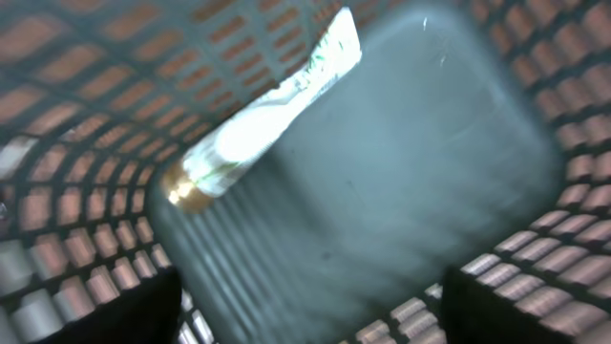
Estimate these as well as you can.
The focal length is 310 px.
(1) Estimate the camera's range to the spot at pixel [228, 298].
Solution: Looks like 29.8 cm.
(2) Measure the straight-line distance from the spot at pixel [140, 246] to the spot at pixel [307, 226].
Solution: Estimated: 14.9 cm.
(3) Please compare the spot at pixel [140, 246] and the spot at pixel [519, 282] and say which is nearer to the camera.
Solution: Pretty sure it's the spot at pixel [519, 282].
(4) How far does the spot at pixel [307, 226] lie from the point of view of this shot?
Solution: Its depth is about 29.6 cm.
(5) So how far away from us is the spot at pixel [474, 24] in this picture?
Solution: About 28.6 cm.
